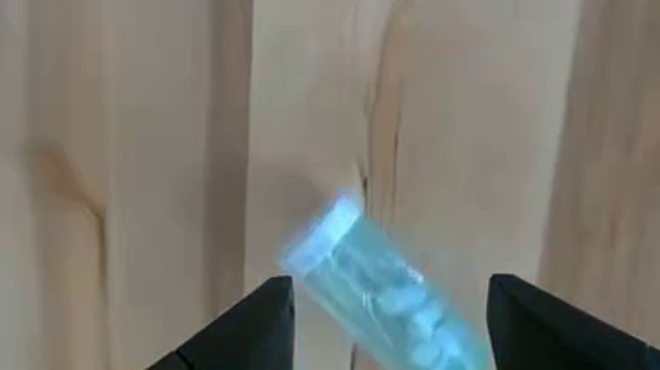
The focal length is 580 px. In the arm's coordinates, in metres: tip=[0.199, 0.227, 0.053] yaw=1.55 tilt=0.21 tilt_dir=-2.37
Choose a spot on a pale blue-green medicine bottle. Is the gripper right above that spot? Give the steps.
Pale blue-green medicine bottle: at (408, 322)
Where the gripper would land: (415, 217)
Offset right in the image ≈ 0.000 m
Offset up in the image ≈ -0.029 m
Image right, in the arm's axes = (cos(yaw), sin(yaw)) = (cos(1.55), sin(1.55)) = (0.021, 1.000)
Image up, in the arm's axes = (-sin(yaw), cos(yaw)) = (-1.000, 0.021)
Move = offset right * image right + offset up * image up = 0.000 * (0.021, 1.000) + (-0.029) * (-1.000, 0.021) = (0.029, -0.001) m
New position = tip + move = (0.199, 0.227) + (0.029, -0.001) = (0.228, 0.226) m
Distance to move = sqrt(0.029^2 + (-0.001)^2) = 0.029 m
Lined up (within 0.02 m)? 0.029 >= 0.02, so no
